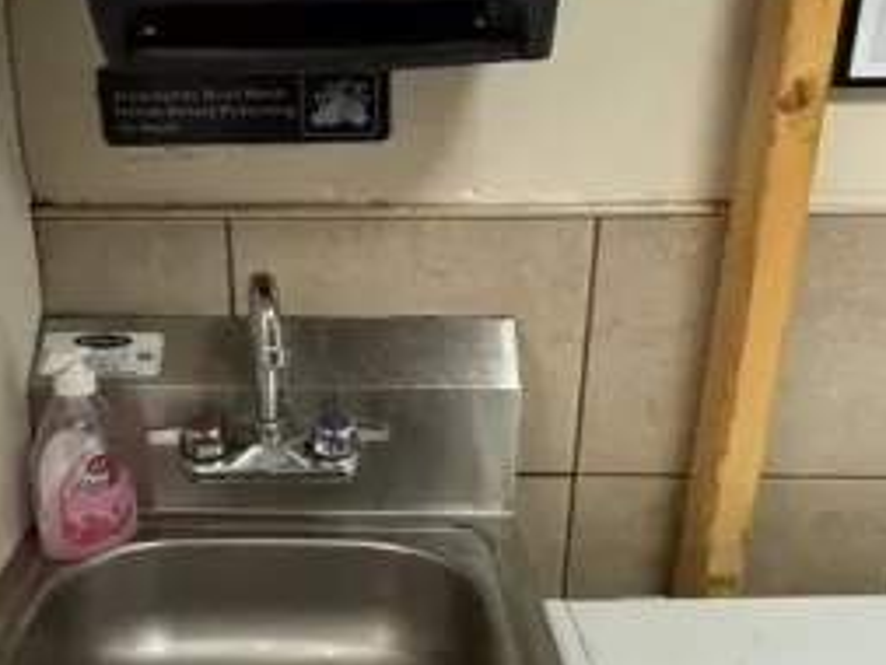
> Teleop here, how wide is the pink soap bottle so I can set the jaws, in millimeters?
69 millimetres
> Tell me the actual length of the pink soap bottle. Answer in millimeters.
143 millimetres
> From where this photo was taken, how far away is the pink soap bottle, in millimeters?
886 millimetres
